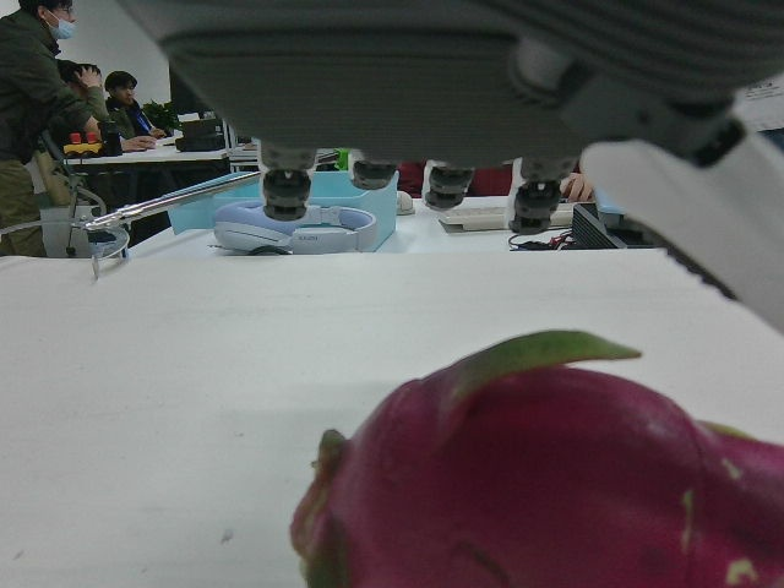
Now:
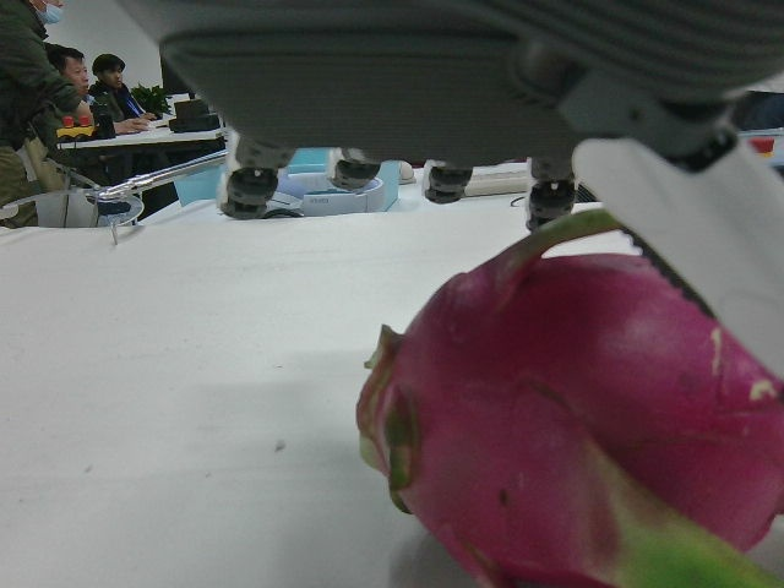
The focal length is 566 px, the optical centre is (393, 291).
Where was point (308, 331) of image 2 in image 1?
[276, 392]
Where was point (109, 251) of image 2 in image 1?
[88, 287]
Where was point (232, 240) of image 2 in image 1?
[214, 279]
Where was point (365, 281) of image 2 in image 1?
[344, 333]
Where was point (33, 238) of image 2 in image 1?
[14, 268]
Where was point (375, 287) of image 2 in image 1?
[354, 341]
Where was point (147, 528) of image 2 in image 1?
out of view
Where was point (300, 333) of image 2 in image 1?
[268, 394]
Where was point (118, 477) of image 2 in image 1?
[48, 567]
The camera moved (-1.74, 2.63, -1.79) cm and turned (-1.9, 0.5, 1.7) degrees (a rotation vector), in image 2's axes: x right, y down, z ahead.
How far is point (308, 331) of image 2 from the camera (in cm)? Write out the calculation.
In image 1: (276, 392)
Lens distortion: small
With the camera's turn undone = (276, 392) rotated by (1.9, -0.5, -1.7) degrees = (274, 376)
Parallax in y = 376 − 331 = 45 px
Pixels from centre = 376 − 291 = 85 px
Depth = (focal length × move down − pixels from centre × move ahead) ÷ parallax = (566 × 2.63 − 85 × (-1.79)) ÷ 45 = (1488.58 − (-152.15)) ÷ 45 = 1640.73 ÷ 45 = 36.5 cm
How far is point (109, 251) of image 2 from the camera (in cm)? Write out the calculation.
In image 1: (88, 287)
Lens distortion: small
With the camera's turn undone = (88, 287) rotated by (1.9, -0.5, -1.7) degrees = (81, 277)
Parallax in x = 81 − 109 = -28 px
Pixels from centre = 81 − 393 = -312 px
Depth = (focal length × move right − pixels from centre × move ahead) ÷ parallax = (566 × (-1.74) − (-312) × (-1.79)) ÷ (-28) = (-984.84 − 558.48) ÷ (-28) = -1543.32 ÷ (-28) = 55.1 cm
